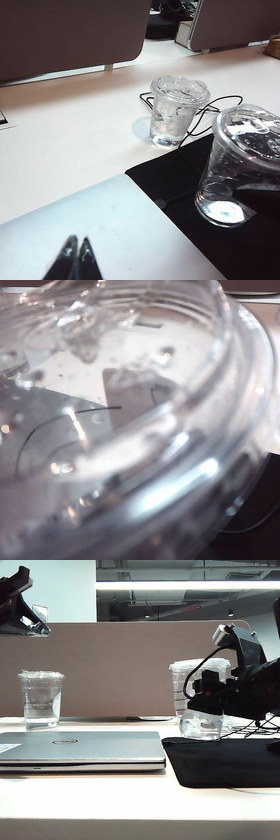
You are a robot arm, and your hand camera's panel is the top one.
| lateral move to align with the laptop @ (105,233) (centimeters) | 0.8 to the right |
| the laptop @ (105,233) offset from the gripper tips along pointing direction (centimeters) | 15.3 |
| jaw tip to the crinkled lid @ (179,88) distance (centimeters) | 38.4 |
